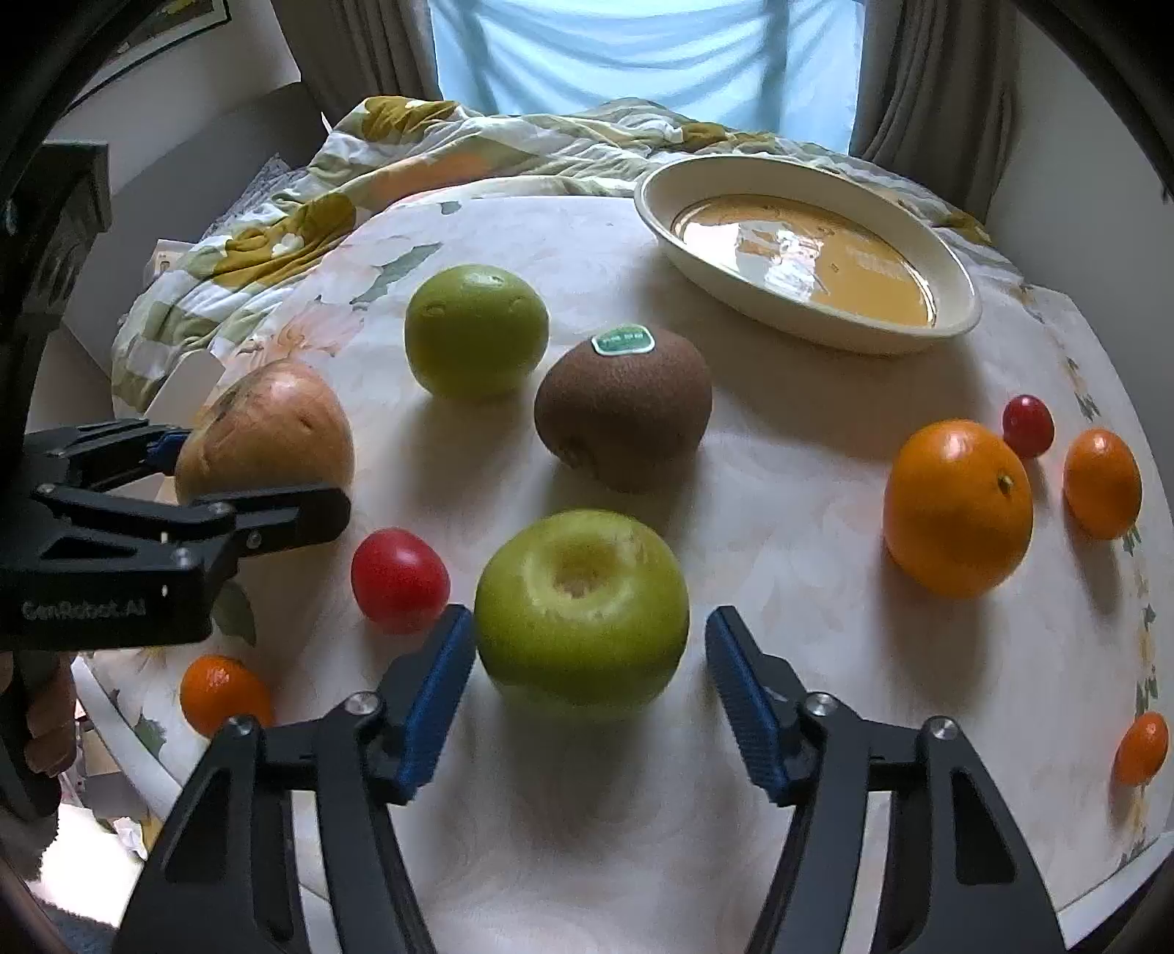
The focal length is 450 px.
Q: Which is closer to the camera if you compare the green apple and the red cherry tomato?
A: the green apple
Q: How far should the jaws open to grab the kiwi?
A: Something like 4.9 cm.
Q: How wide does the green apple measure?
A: Maybe 4.8 cm.
